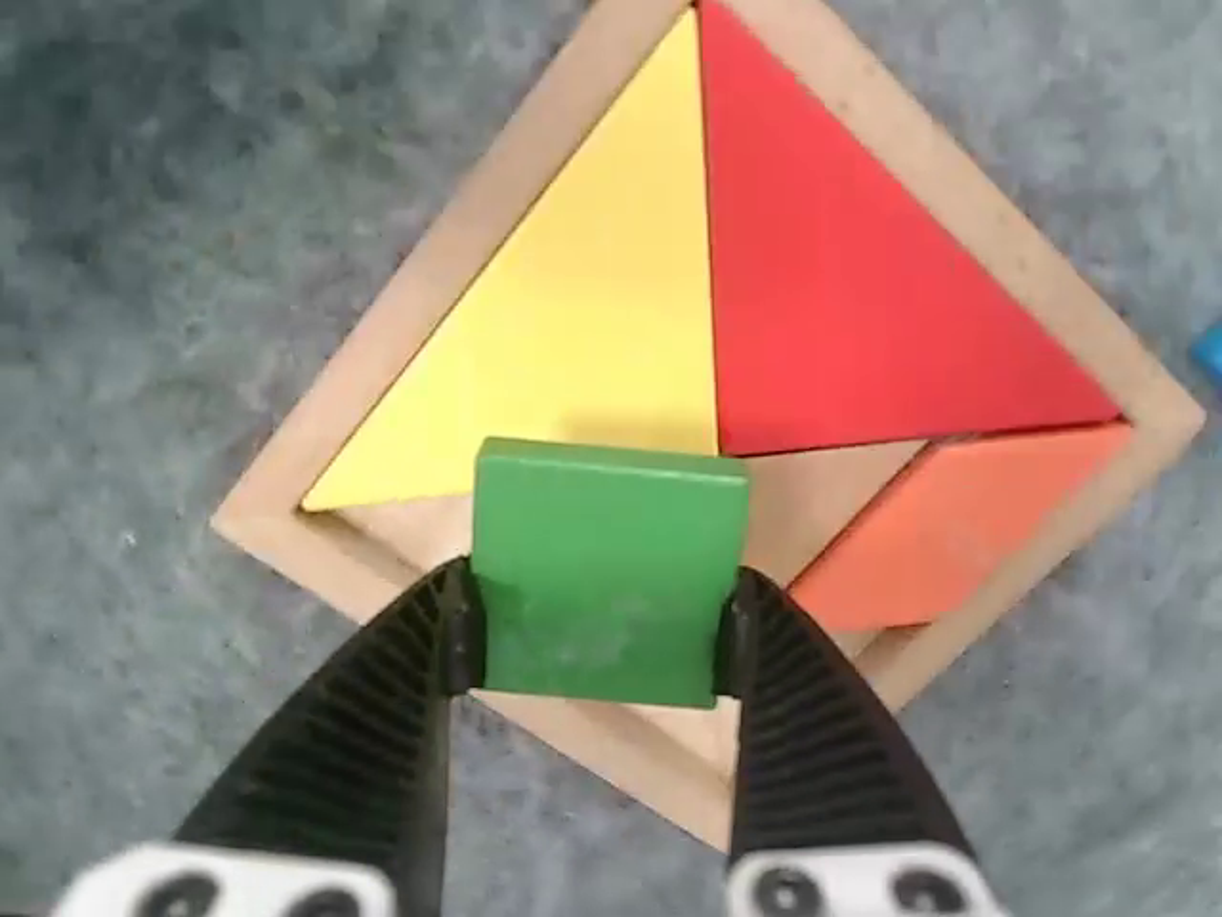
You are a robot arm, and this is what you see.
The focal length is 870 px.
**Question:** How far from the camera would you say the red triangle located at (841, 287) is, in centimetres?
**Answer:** approximately 14.8 centimetres

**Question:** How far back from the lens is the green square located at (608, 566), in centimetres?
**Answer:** approximately 12.4 centimetres

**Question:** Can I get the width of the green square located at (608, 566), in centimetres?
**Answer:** approximately 3.8 centimetres

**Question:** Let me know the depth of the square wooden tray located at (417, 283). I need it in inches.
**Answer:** approximately 5.6 inches

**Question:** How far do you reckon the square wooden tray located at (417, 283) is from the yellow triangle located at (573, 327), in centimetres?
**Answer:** approximately 2.7 centimetres

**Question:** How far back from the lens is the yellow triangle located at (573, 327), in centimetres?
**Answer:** approximately 14.6 centimetres

